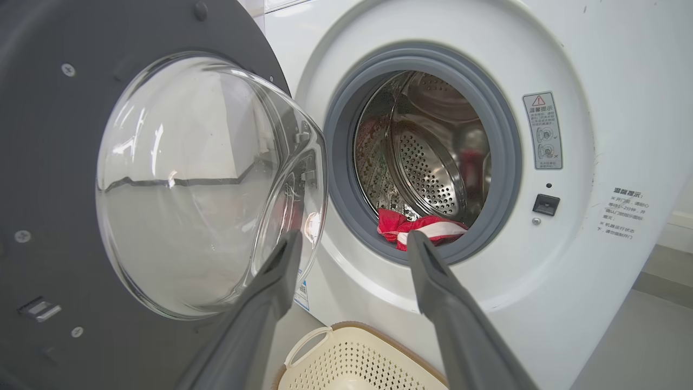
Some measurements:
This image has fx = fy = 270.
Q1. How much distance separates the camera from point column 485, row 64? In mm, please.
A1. Approx. 299 mm.

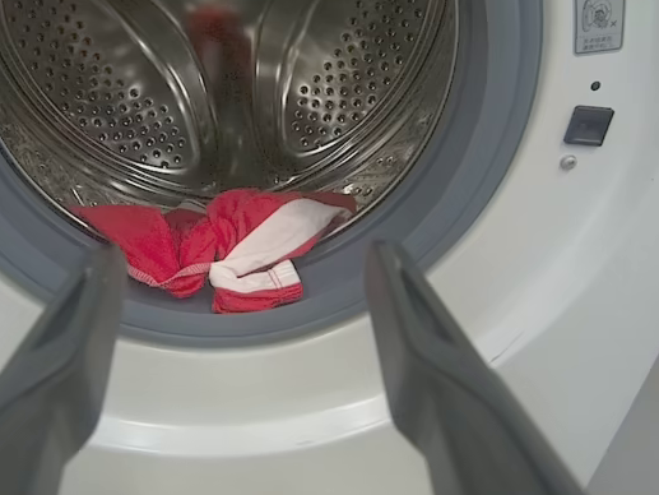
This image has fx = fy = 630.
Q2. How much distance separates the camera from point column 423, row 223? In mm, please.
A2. Approx. 381 mm.

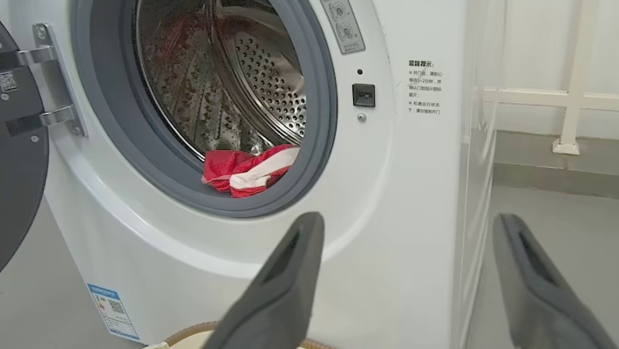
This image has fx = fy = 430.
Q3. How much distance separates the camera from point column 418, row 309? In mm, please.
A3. Approx. 480 mm.

